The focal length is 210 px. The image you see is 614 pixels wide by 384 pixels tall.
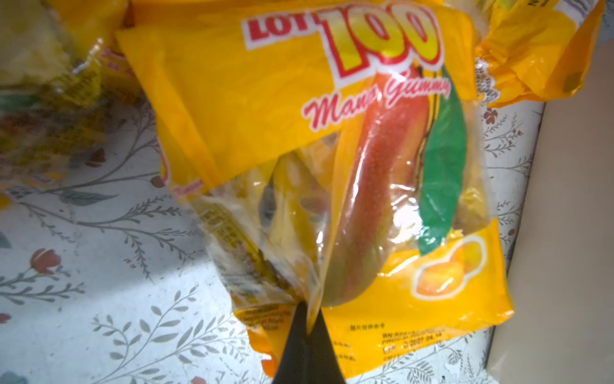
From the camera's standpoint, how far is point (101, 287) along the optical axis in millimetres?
113

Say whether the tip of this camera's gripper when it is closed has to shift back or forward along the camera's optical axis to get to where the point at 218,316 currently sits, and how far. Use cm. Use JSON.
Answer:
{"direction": "forward", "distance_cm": 3.7}

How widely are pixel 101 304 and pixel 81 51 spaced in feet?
0.372

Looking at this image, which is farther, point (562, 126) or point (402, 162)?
point (562, 126)

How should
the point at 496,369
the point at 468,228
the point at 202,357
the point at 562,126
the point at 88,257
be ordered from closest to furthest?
the point at 468,228, the point at 88,257, the point at 202,357, the point at 562,126, the point at 496,369

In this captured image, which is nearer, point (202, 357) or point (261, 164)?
point (261, 164)

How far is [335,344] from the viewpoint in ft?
0.291

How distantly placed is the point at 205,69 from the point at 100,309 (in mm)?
132

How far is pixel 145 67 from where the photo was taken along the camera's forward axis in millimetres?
63

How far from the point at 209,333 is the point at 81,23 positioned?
0.475ft

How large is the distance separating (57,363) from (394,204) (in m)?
0.181

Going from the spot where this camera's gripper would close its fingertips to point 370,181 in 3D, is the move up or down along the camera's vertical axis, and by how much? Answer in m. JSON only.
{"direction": "up", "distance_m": 0.054}

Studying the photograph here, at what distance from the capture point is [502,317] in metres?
0.107

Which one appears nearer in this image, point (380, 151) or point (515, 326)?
point (380, 151)

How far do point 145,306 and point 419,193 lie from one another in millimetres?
149

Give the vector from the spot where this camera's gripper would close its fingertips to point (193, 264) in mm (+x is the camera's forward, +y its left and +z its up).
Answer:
(30, 65, 12)

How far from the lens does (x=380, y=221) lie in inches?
3.01

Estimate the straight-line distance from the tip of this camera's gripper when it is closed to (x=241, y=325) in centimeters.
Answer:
6.4

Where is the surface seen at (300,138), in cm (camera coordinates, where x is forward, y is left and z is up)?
(6.6, 0.2, 1.5)

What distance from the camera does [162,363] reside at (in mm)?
125

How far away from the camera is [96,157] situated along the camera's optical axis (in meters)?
0.107

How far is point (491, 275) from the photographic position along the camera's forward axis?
0.098 m

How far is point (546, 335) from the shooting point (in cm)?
16.4

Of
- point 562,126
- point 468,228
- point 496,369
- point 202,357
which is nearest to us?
point 468,228

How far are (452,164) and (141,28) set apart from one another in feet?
0.358

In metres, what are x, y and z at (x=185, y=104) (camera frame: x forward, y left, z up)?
(0.064, 0.036, 0.025)

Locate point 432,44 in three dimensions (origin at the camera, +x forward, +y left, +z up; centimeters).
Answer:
(7.7, -4.5, 4.9)
